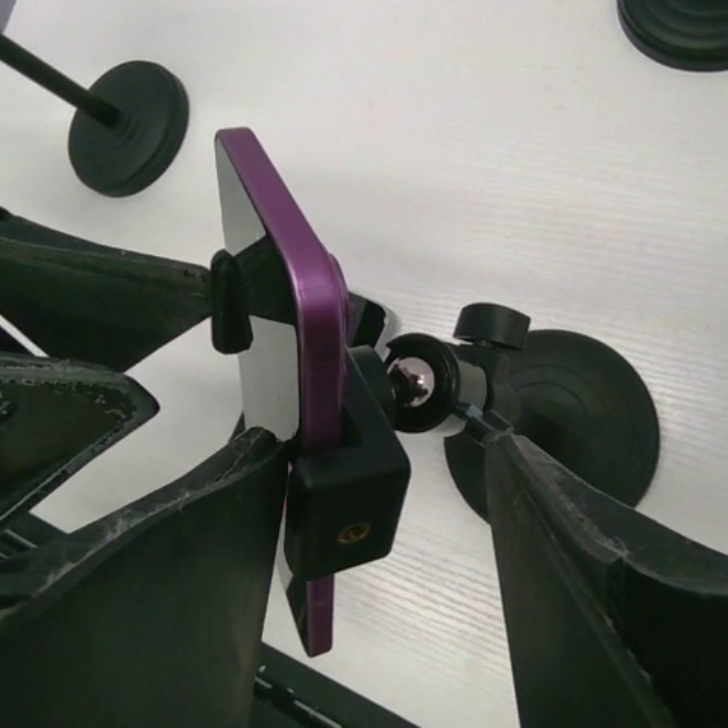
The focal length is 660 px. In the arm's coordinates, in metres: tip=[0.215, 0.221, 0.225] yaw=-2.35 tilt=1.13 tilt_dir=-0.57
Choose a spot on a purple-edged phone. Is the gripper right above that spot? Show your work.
Purple-edged phone: pixel (291, 360)
Spot straight below the gripper: (385, 441)
Gap right in the picture ≈ -0.001 m
Gap up in the picture ≈ 0.011 m
Picture right, in the arm's axes = (cos(yaw), sin(yaw)) = (cos(-2.35), sin(-2.35)) = (-0.703, -0.711)
Picture up, in the arm's axes = (-sin(yaw), cos(yaw)) = (0.711, -0.703)
Move = gap right × picture right + gap up × picture up = -0.001 × (-0.703, -0.711) + 0.011 × (0.711, -0.703) = (0.009, -0.007) m
Target = tip + move = (0.215, 0.221) + (0.009, -0.007) = (0.224, 0.214) m
Length of the move = √(0.009² + (-0.007)²) = 0.011 m
Lined up (within 0.02 m)? 0.011 < 0.02, so yes
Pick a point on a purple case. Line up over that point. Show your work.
Purple case: pixel (319, 288)
Spot straight below the gripper: (385, 441)
Gap right in the picture ≈ 0.009 m, after correcting for the viewing angle (in raw pixels, the point is left of the landing spot)
Gap up in the picture ≈ 0.021 m
Picture right, in the arm's axes = (cos(yaw), sin(yaw)) = (cos(-2.35), sin(-2.35)) = (-0.703, -0.711)
Picture up, in the arm's axes = (-sin(yaw), cos(yaw)) = (0.711, -0.703)
Move = gap right × picture right + gap up × picture up = 0.009 × (-0.703, -0.711) + 0.021 × (0.711, -0.703) = (0.009, -0.021) m
Target = tip + move = (0.215, 0.221) + (0.009, -0.021) = (0.224, 0.200) m
Length of the move = √(0.009² + (-0.021)²) = 0.023 m
Lined up already (within 0.02 m)? 0.023 ≥ 0.02, so no
